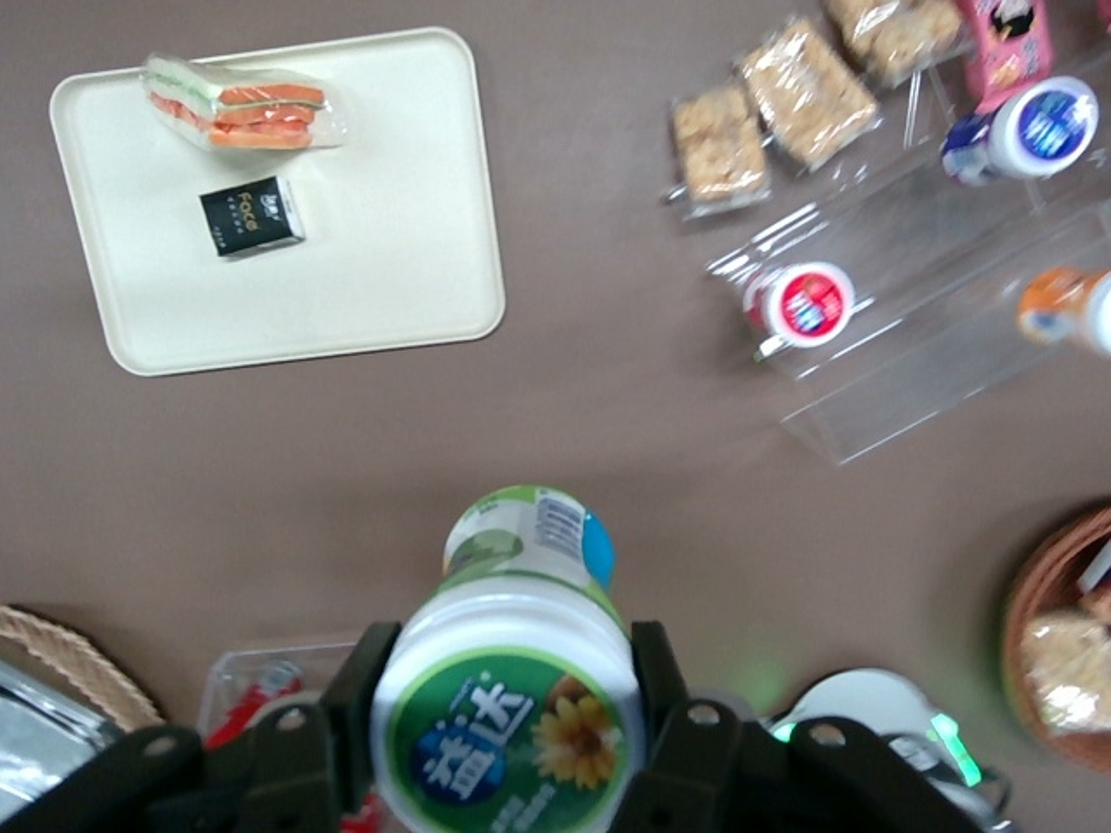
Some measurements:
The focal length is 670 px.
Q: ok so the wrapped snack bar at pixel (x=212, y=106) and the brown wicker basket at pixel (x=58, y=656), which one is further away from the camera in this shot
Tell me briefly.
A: The brown wicker basket is deeper.
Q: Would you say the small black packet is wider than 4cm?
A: Yes.
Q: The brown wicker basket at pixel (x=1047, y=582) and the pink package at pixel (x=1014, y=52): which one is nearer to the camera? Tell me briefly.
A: The pink package sits closer.
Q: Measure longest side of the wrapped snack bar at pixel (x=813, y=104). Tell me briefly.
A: I'd put the wrapped snack bar at pixel (x=813, y=104) at 10.9cm.
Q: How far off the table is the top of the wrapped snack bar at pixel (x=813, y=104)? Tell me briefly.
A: Its top is 5.3cm up.
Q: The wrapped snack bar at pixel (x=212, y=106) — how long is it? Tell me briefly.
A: I make the wrapped snack bar at pixel (x=212, y=106) about 16.1cm.
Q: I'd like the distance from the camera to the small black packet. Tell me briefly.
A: Maybe 57.9cm.
